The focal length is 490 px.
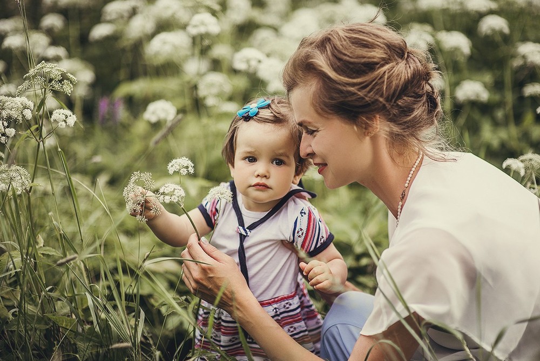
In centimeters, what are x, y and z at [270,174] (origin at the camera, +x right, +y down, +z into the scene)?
(0, -2, 180)

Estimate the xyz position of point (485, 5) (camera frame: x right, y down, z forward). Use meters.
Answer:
(1.66, -1.35, 3.78)

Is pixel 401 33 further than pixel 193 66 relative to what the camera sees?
No

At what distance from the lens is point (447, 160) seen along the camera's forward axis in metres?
1.80

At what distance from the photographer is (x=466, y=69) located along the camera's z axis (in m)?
4.45

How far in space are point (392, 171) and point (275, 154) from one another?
0.44m

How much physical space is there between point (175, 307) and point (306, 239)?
574mm

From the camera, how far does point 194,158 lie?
3875 millimetres

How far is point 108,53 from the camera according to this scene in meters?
5.41

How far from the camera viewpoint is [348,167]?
174cm

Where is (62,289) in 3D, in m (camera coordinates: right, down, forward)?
(-0.88, 0.47, 2.09)

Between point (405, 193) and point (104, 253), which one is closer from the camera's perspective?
point (405, 193)

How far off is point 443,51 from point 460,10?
638 millimetres

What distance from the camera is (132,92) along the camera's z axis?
4332 millimetres

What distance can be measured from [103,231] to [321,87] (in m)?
1.83

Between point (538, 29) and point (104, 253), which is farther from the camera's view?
point (538, 29)

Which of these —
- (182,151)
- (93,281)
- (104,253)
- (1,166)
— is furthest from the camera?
(182,151)

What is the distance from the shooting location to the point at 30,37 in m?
3.46

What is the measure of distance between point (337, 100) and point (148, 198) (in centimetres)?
74

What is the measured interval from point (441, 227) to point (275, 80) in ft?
6.55

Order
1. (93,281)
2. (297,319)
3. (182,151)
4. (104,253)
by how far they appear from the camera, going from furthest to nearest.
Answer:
(182,151) → (104,253) → (93,281) → (297,319)

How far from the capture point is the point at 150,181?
1.65 m

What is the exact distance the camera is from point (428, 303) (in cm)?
147
